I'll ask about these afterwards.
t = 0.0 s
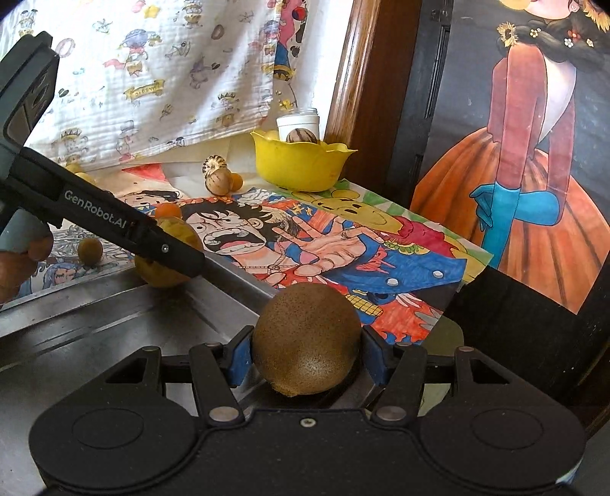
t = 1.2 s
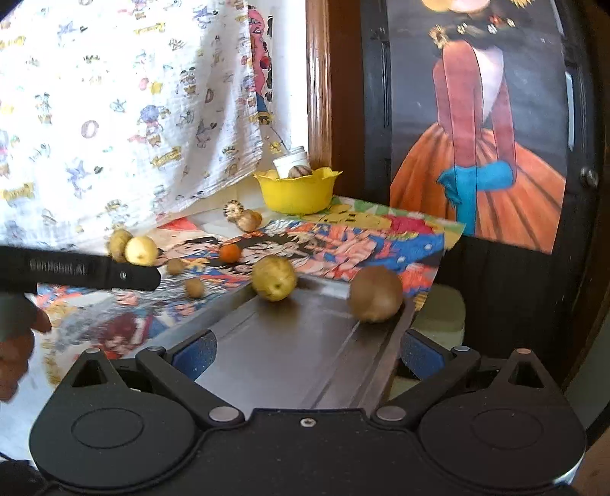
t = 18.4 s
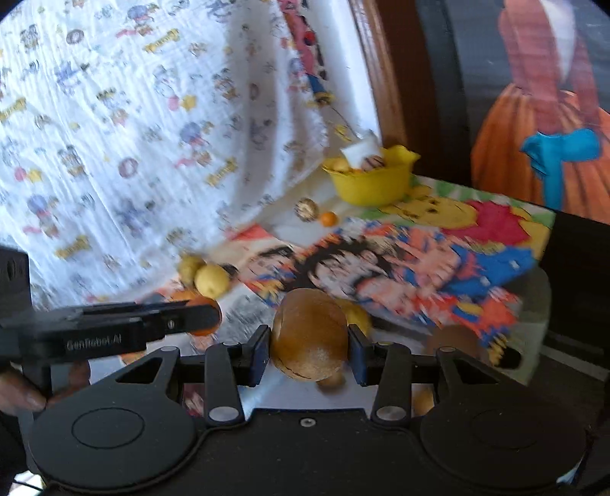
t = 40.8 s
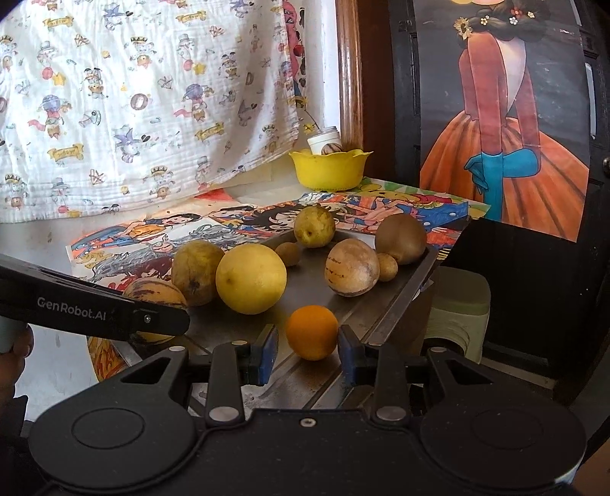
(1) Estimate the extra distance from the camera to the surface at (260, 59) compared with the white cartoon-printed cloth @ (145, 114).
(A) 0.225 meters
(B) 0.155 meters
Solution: (B) 0.155 meters
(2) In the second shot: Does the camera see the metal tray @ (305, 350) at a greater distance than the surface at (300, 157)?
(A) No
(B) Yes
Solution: (A) No
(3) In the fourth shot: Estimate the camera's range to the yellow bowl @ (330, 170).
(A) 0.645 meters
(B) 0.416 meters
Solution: (A) 0.645 meters
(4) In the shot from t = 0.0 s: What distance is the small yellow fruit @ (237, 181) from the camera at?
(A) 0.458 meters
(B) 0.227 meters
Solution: (A) 0.458 meters
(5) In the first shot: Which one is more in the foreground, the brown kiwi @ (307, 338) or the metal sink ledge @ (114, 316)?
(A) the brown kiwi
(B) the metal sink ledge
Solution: (A) the brown kiwi
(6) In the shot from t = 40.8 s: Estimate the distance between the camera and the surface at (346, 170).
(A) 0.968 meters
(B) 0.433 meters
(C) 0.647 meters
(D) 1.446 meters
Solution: (C) 0.647 meters
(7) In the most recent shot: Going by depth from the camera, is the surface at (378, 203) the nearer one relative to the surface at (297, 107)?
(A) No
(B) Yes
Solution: (B) Yes
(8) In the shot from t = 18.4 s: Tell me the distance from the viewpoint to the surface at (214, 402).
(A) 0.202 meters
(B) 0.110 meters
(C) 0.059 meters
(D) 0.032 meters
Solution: (C) 0.059 meters
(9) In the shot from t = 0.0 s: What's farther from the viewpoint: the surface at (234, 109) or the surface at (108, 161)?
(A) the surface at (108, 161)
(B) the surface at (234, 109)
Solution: (B) the surface at (234, 109)
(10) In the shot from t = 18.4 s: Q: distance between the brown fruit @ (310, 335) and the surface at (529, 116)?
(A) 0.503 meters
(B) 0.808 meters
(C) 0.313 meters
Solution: (B) 0.808 meters
